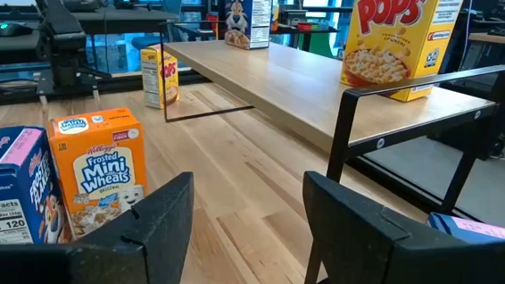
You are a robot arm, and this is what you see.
**Question:** How far across, left or right, is the blue cereal box at (x=2, y=192) from the jaws, in millimeters?
**Answer:** 157mm to the left

**Question:** what's the in-plane offset to the yellow box at (x=409, y=2) from the tool tip's line
(Unit: millimeters)
**Answer:** 138mm to the right / 74mm up

**Question:** Tell me how far into the scene the yellow box at (x=409, y=2) sits, measured from the camera. (Unit: millimeters)
**Answer:** 231mm

**Question:** Are my finger tips less than 100mm off from the orange box at (x=95, y=138)? Return a boolean.
**Answer:** false

**Question:** In the robot's wrist image, does the tool tip move up or down to aim at the blue cereal box at (x=2, y=192)?
**Answer:** down

